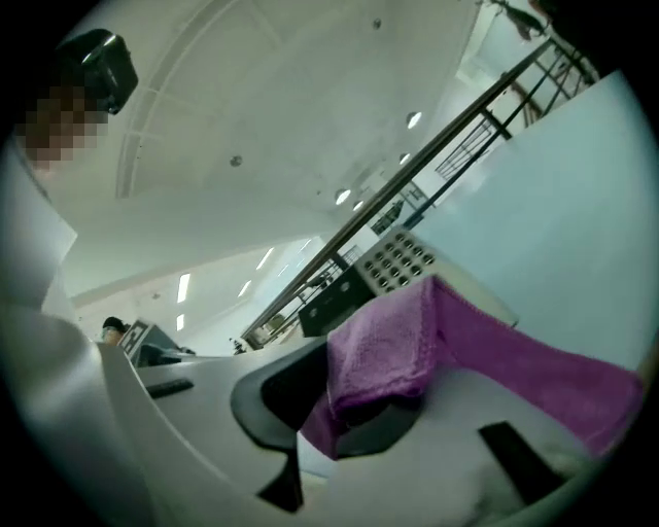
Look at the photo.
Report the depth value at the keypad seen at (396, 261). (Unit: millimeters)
Around 122 millimeters.

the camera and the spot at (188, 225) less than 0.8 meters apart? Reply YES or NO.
NO

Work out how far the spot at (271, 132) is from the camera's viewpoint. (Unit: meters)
The camera is 2.207 meters from the spot at (271, 132).

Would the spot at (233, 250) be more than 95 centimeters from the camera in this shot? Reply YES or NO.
YES

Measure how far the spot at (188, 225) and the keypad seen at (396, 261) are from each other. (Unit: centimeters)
My estimate is 269.1 centimeters.

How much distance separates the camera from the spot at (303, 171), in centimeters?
I'd estimate 353.4 centimeters.

